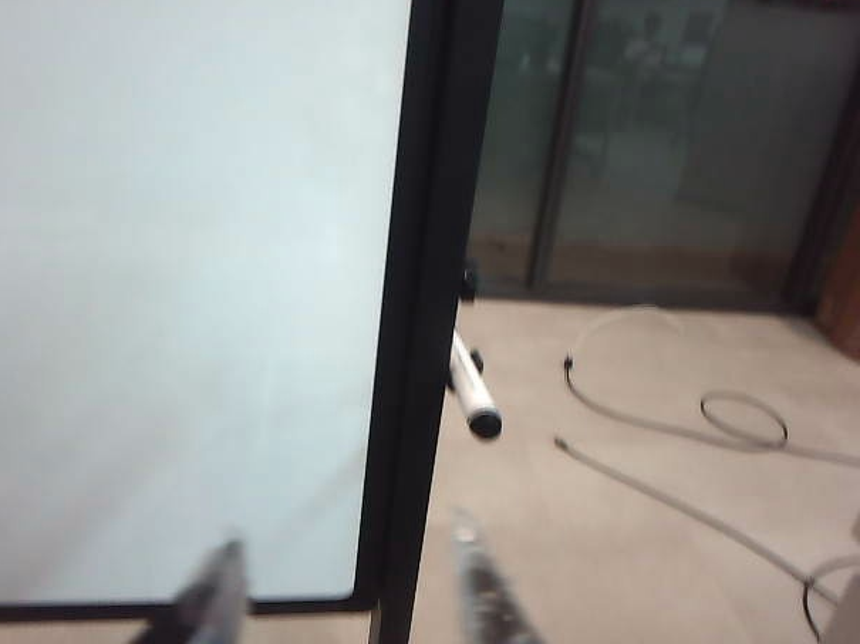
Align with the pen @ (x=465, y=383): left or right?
right
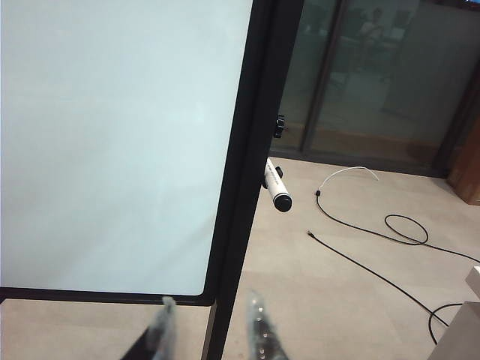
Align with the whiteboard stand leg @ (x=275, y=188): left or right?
right
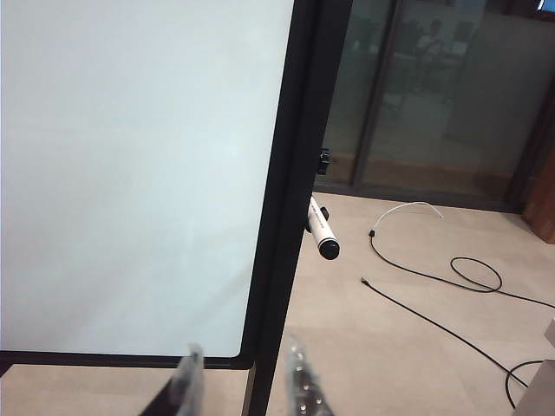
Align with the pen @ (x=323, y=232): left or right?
right
